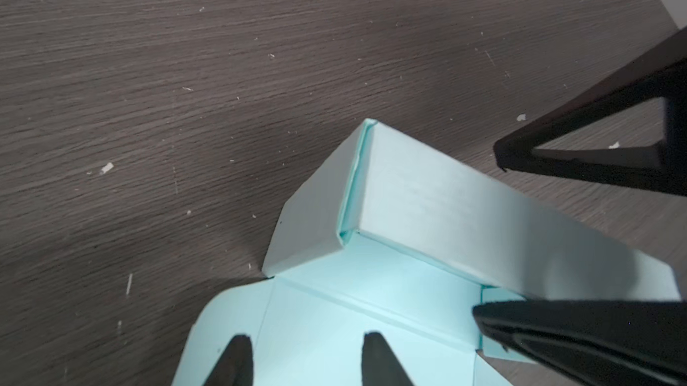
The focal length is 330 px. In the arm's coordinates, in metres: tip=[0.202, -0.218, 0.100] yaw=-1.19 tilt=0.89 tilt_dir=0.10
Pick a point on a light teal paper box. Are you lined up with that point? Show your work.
Light teal paper box: at (399, 234)
Going straight down, the gripper lands at: (246, 333)
Error right in the image ≈ 0.023 m
Error up in the image ≈ 0.031 m
Image right, in the arm's axes = (cos(yaw), sin(yaw)) = (cos(-1.19), sin(-1.19)) = (0.372, -0.928)
Image up, in the arm's axes = (-sin(yaw), cos(yaw)) = (0.928, 0.372)
Move = error right * image right + error up * image up = 0.023 * (0.372, -0.928) + 0.031 * (0.928, 0.372) = (0.037, -0.010) m
New position = tip + move = (0.202, -0.218) + (0.037, -0.010) = (0.239, -0.228) m
Length of the move = sqrt(0.037^2 + (-0.010)^2) = 0.038 m
Lined up (within 0.02 m)? 0.038 >= 0.02, so no
